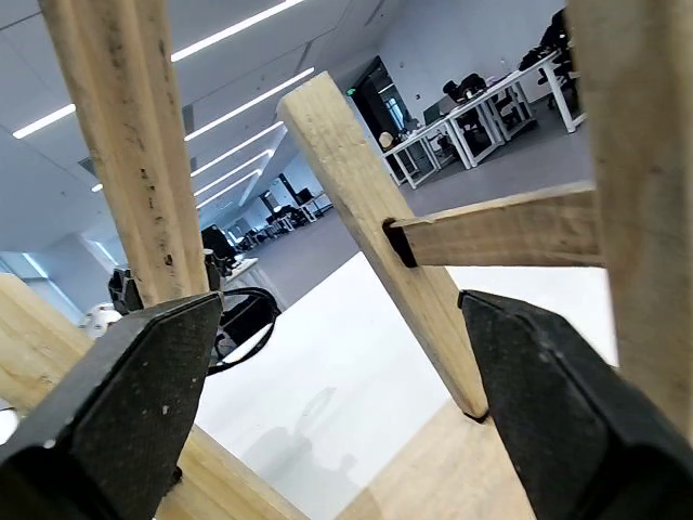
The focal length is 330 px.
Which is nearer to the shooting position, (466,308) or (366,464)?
(466,308)

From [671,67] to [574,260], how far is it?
54 millimetres

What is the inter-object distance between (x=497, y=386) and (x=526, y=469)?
17 mm

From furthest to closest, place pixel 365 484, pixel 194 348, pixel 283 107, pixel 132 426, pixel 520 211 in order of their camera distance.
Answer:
pixel 365 484 → pixel 283 107 → pixel 520 211 → pixel 194 348 → pixel 132 426

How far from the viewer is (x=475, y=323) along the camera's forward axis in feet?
0.286

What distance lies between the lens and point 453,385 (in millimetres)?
220

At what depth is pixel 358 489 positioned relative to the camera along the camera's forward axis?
239mm

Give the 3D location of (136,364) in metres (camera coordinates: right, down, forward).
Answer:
(-0.038, 0.015, 0.061)

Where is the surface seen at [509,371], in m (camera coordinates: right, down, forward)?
(0.036, 0.019, 0.071)

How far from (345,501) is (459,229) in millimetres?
209

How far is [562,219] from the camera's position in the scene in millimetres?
99

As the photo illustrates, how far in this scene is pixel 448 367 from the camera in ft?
0.698

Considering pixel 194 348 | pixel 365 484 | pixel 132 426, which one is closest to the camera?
pixel 132 426

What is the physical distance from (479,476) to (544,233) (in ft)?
0.511

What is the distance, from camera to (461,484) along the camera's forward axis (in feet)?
0.640

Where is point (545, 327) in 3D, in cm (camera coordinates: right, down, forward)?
(4.0, 0.9, 6.5)

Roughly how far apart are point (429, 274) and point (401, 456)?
0.449 feet

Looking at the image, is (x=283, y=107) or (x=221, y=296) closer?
(x=221, y=296)

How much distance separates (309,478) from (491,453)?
0.155 metres

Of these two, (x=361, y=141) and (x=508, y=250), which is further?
(x=361, y=141)

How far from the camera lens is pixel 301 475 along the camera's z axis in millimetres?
288

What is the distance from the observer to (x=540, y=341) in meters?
0.062

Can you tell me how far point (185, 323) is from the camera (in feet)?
0.260
